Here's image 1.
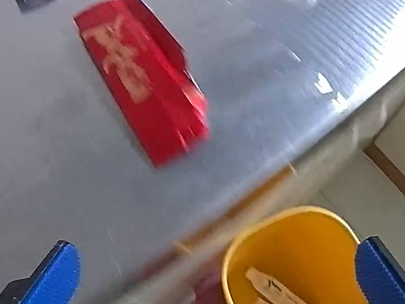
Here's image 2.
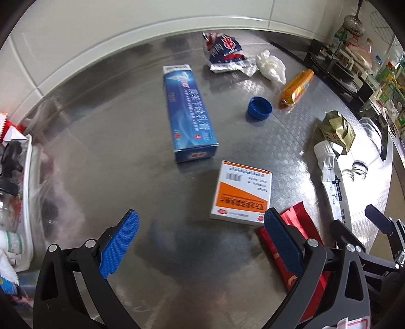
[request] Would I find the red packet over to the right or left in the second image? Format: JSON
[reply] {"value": "right"}
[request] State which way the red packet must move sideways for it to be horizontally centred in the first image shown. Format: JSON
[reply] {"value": "right"}
